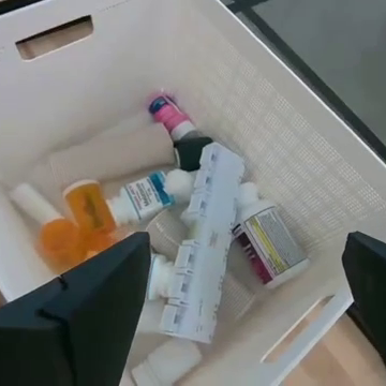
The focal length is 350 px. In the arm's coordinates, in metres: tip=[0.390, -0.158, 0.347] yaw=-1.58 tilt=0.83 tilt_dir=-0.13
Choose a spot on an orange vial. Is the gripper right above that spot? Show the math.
Orange vial: at (90, 204)
Spot straight below the gripper: (194, 333)
Offset right in the picture ≈ -0.134 m
Offset up in the picture ≈ 0.151 m
Picture right, in the arm's axes = (cos(yaw), sin(yaw)) = (cos(-1.58), sin(-1.58)) = (-0.009, -1.000)
Picture up, in the arm's axes = (-sin(yaw), cos(yaw)) = (1.000, -0.009)
Move = offset right × picture right + offset up × picture up = -0.134 × (-0.009, -1.000) + 0.151 × (1.000, -0.009) = (0.152, 0.133) m
Goal = tip + move = (0.390, -0.158) + (0.152, 0.133) = (0.542, -0.025) m
Length of the move = √(0.152² + 0.133²) = 0.202 m
Lined up (within 0.02 m)? 0.202 ≥ 0.02, so no
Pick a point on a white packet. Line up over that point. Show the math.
White packet: at (202, 247)
Spot straight below the gripper: (194, 333)
Offset right in the picture ≈ 0.005 m
Offset up in the picture ≈ 0.091 m
Picture right, in the arm's axes = (cos(yaw), sin(yaw)) = (cos(-1.58), sin(-1.58)) = (-0.009, -1.000)
Picture up, in the arm's axes = (-sin(yaw), cos(yaw)) = (1.000, -0.009)
Move = offset right × picture right + offset up × picture up = 0.005 × (-0.009, -1.000) + 0.091 × (1.000, -0.009) = (0.091, -0.006) m
Goal = tip + move = (0.390, -0.158) + (0.091, -0.006) = (0.481, -0.164) m
Length of the move = √(0.091² + (-0.006)²) = 0.091 m
Lined up to begin with (within 0.02 m)? 0.091 ≥ 0.02, so no
